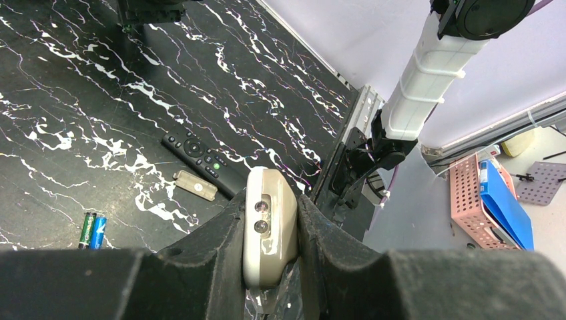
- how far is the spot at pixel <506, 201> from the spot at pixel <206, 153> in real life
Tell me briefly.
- Best guess: 78.4 cm.
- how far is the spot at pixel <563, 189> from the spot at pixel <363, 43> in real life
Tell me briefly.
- Best guess: 266.0 cm.
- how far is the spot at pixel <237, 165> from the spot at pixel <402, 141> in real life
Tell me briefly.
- Best guess: 27.8 cm.
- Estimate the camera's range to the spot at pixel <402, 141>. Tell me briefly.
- 48.4 cm.
